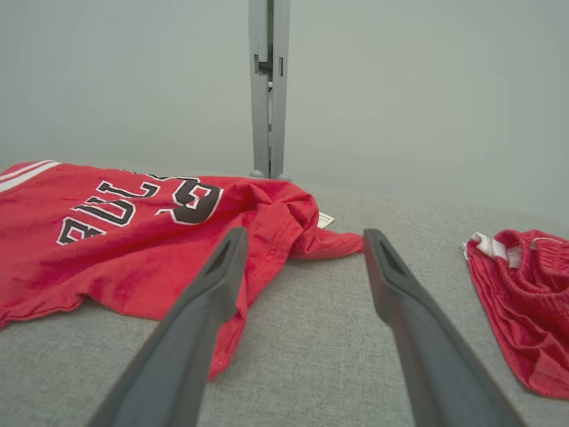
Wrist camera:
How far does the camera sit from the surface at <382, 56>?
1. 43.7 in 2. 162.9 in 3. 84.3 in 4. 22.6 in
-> 4.
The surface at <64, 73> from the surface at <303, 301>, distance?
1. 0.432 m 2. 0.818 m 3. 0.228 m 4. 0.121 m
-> 2.
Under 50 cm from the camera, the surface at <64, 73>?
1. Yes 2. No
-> 2.
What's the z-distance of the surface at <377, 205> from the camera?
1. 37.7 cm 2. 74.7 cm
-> 1.
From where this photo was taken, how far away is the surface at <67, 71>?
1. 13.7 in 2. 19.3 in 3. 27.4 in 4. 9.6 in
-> 3.
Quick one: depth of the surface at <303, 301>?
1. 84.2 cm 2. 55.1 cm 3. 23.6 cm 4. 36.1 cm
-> 3.
